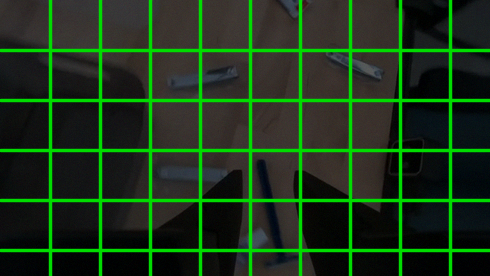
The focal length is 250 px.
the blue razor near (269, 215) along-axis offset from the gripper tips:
135mm
